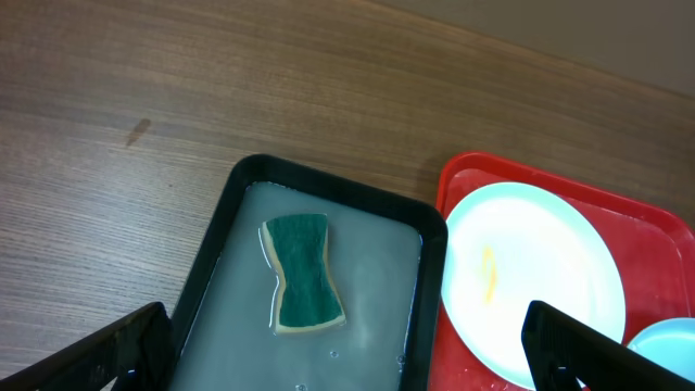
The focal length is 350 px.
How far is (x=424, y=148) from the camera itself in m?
0.377

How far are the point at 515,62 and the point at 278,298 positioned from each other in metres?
0.410

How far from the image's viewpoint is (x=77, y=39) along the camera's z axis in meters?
0.351

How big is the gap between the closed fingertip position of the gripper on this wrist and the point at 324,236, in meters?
0.198

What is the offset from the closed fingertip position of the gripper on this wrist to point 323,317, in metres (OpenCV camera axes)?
(-0.018, 0.058, 0.170)

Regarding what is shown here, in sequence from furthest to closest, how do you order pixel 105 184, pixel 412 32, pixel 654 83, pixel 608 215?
pixel 654 83 → pixel 412 32 → pixel 608 215 → pixel 105 184

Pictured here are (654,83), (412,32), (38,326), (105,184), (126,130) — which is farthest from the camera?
(654,83)

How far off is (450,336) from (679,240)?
0.294m

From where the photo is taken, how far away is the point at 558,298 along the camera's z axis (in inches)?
13.12

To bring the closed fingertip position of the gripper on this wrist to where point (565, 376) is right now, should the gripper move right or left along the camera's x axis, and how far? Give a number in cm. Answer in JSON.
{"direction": "right", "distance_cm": 5.1}

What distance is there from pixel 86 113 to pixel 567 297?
485 millimetres

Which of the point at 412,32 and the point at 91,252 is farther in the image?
the point at 412,32

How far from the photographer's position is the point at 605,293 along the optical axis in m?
0.332

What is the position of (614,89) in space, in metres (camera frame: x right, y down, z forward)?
(0.357, -0.143, 0.468)

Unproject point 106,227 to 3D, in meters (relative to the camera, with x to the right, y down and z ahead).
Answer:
(-0.200, 0.026, 0.290)

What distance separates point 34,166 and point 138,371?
1.027 ft

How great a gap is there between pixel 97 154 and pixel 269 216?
16.4 centimetres

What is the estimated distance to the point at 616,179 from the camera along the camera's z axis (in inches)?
16.13

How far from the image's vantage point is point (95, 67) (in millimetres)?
343

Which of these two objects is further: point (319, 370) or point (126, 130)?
point (126, 130)

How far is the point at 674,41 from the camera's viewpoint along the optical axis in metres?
0.427

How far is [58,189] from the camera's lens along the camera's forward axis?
29.4 centimetres

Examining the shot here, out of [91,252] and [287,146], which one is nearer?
[91,252]

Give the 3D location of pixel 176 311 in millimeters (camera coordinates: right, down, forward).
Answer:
(-118, 79, 241)

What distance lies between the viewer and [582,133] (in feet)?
1.403

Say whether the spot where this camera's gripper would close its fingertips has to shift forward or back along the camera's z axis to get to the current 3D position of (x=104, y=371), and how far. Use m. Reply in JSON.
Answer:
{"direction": "back", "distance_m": 0.024}

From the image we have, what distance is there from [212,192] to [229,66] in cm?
14.5
